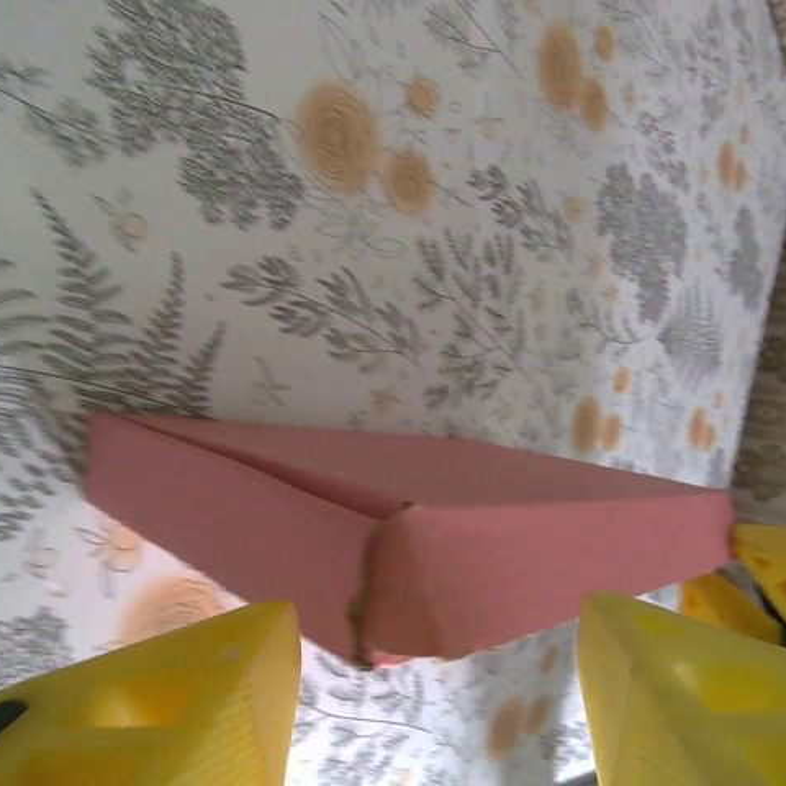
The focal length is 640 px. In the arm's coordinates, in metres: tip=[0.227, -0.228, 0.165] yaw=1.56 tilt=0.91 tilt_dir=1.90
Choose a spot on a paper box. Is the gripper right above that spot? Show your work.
Paper box: pixel (441, 524)
Spot straight below the gripper: (50, 456)
Gap right in the image ~ 0.020 m
Gap up in the image ~ 0.006 m (measured in the arm's xy plane; from this camera angle, the point appears below the landing spot)
Image right, in the arm's axes = (cos(yaw), sin(yaw)) = (cos(1.56), sin(1.56)) = (0.011, 1.000)
Image up, in the arm's axes = (-sin(yaw), cos(yaw)) = (-1.000, 0.011)
Move = gap right * image right + gap up * image up = 0.020 * (0.011, 1.000) + 0.006 * (-1.000, 0.011) = (-0.006, 0.020) m
Target = tip + move = (0.227, -0.228) + (-0.006, 0.020) = (0.221, -0.208) m
Length of the move = sqrt((-0.006)**2 + 0.020**2) = 0.021 m
Lined up (within 0.02 m)? 0.021 >= 0.02, so no
